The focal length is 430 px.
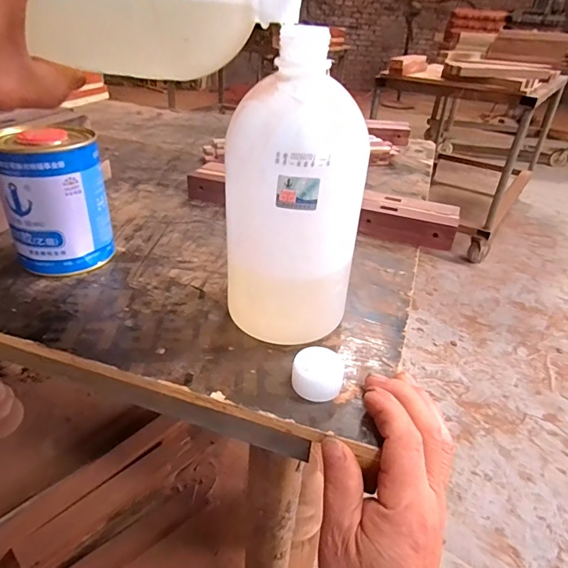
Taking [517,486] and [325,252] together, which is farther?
[517,486]

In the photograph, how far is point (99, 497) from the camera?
0.65m

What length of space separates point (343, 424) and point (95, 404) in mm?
794

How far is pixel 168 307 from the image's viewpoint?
35.4 centimetres

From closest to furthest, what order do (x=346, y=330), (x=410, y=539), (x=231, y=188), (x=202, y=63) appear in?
(x=410, y=539), (x=202, y=63), (x=231, y=188), (x=346, y=330)

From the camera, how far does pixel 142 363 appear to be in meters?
0.30

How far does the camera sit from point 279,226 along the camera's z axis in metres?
0.27

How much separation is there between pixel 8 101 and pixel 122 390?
808 mm

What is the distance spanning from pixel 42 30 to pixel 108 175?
384mm

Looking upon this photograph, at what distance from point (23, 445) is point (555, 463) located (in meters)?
1.20

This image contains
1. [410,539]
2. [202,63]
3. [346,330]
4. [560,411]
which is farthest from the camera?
[560,411]

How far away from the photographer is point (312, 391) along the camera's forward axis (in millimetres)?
273

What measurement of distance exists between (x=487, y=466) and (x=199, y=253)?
0.98 metres

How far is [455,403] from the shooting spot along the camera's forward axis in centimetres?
121.4

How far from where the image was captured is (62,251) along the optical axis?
37.2cm

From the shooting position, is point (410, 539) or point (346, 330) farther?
point (346, 330)

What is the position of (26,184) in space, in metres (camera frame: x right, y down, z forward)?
(-0.203, -0.079, 0.337)

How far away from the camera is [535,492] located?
3.277 ft

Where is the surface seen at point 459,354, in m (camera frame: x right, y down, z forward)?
(0.572, 0.228, 1.393)

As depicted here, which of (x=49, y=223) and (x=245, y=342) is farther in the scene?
(x=49, y=223)

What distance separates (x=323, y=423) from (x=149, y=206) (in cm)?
37.3

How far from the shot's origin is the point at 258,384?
28.6 cm

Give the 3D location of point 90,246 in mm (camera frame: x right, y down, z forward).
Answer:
(-175, -34, 387)
